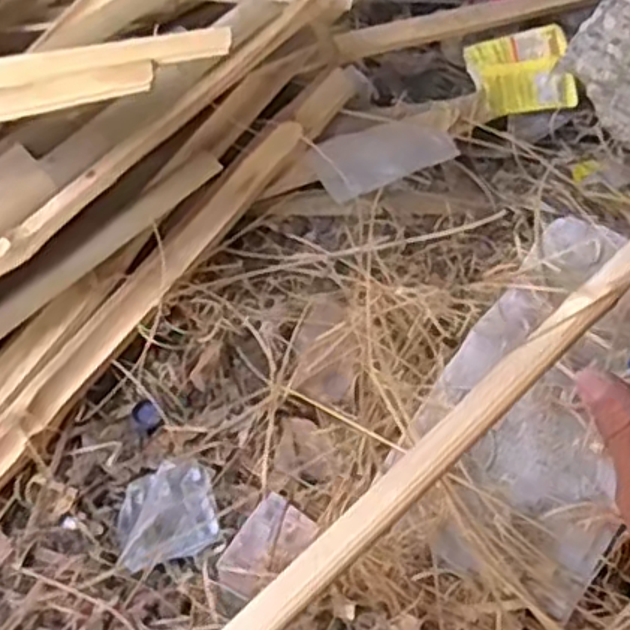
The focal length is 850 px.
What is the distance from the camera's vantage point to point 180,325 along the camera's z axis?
0.856 m

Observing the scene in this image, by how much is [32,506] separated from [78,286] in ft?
0.680

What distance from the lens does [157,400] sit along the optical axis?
824mm

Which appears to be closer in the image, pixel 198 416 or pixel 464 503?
pixel 464 503

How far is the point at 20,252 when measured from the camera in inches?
30.97

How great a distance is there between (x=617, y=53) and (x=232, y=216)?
0.462 meters

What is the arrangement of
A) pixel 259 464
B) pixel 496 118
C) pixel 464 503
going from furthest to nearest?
pixel 496 118 → pixel 259 464 → pixel 464 503

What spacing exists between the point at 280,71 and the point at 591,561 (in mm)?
585

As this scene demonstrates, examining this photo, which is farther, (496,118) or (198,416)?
(496,118)

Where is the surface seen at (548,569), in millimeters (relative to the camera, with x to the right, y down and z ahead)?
(193, 211, 685)

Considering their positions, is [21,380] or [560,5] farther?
[560,5]

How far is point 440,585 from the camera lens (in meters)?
0.691

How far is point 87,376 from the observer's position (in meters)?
0.811

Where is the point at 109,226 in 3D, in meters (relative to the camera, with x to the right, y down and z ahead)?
(-0.195, -0.083, 0.835)

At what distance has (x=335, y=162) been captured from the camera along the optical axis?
0.923 meters

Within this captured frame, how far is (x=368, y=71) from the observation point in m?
1.042

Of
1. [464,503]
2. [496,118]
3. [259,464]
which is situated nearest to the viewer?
[464,503]

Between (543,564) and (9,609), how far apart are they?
1.498ft

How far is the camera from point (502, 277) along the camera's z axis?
808 mm

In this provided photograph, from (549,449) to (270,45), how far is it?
18.89 inches

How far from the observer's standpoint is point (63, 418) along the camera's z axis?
2.624ft

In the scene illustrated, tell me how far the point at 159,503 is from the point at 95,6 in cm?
49.7

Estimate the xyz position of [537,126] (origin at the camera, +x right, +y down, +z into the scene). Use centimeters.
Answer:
(26.3, -22.2, 100.7)
